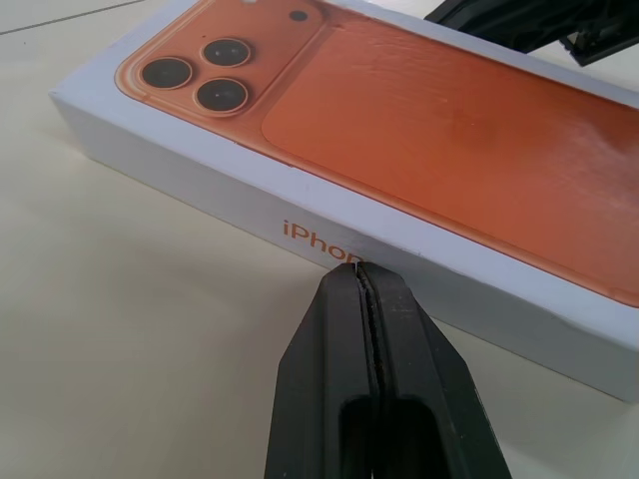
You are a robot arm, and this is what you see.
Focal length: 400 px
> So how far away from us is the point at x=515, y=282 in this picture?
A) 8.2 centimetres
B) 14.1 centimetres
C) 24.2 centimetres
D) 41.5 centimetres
A) 8.2 centimetres
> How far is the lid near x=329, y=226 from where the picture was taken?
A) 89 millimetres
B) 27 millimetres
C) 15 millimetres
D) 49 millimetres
A) 89 millimetres
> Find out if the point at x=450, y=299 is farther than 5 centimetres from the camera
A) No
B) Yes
B) Yes
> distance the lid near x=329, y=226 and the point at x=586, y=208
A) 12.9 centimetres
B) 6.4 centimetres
B) 6.4 centimetres
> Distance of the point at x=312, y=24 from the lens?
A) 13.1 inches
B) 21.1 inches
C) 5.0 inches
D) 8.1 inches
C) 5.0 inches
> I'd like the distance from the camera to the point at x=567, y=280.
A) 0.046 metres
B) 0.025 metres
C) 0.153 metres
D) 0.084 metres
D) 0.084 metres
